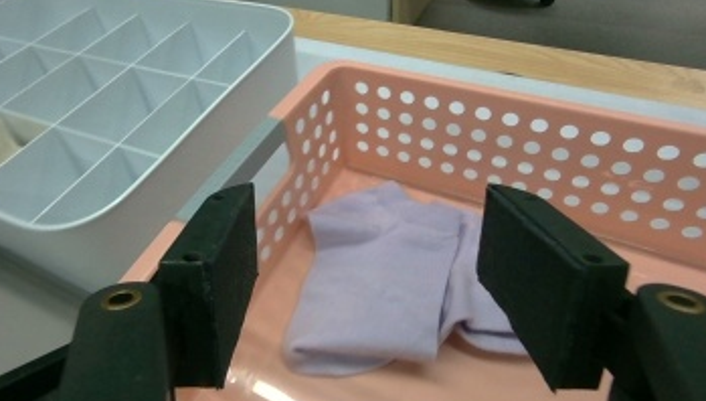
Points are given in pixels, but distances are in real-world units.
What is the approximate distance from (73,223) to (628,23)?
6.000 feet

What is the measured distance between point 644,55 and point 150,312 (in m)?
1.71

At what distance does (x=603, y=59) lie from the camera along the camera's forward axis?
16.96 inches

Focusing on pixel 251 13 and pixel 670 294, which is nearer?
pixel 670 294

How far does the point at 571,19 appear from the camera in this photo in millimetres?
1583

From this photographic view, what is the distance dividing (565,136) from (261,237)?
17.3cm

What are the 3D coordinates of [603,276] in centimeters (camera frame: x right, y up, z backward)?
(4.0, -1.2, -7.2)

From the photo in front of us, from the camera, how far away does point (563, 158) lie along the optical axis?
247 mm

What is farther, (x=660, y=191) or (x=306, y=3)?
(x=306, y=3)

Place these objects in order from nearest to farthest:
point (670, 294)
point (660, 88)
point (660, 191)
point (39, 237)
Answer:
point (670, 294) < point (39, 237) < point (660, 191) < point (660, 88)

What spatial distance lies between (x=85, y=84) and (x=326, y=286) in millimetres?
289

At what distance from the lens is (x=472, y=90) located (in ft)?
0.80

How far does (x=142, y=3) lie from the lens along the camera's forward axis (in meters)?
0.39

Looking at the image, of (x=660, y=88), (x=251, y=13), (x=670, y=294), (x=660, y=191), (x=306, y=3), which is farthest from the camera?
(x=306, y=3)

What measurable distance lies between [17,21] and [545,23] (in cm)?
160.8

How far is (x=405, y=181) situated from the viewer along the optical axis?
0.31 meters

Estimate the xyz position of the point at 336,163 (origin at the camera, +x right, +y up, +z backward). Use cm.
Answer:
(-1.2, 2.6, -30.6)

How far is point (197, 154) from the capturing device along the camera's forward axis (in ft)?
0.83

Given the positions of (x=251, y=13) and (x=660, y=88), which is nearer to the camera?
(x=251, y=13)

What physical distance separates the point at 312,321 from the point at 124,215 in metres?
0.11

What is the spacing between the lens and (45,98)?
0.34 meters

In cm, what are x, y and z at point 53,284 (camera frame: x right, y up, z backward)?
(-19.0, -5.3, -26.8)

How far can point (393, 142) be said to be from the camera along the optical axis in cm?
29.1
